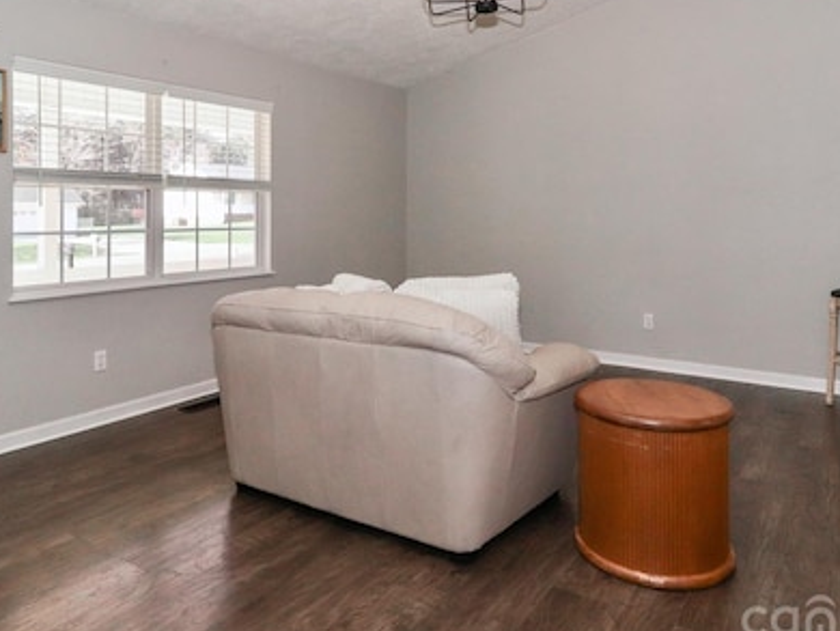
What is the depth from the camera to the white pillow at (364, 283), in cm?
288.9
